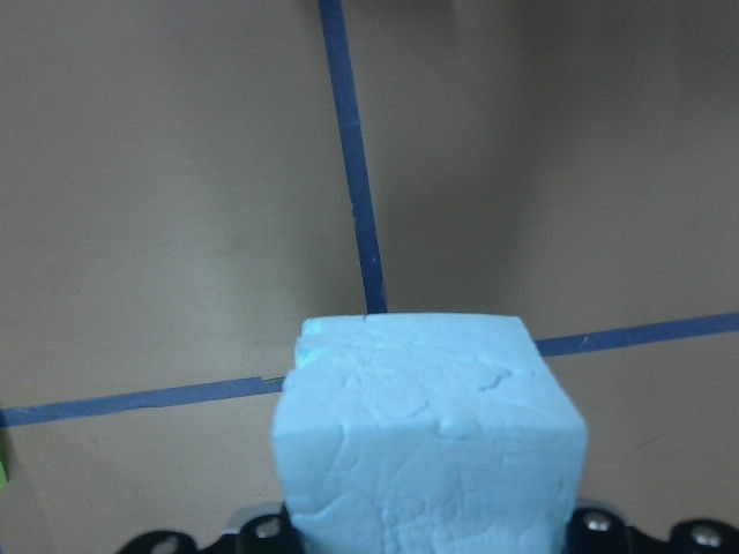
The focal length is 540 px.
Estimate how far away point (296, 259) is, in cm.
25.8
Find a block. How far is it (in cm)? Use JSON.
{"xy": [430, 435], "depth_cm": 10.7}
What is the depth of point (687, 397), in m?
0.272
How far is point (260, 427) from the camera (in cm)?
28.1
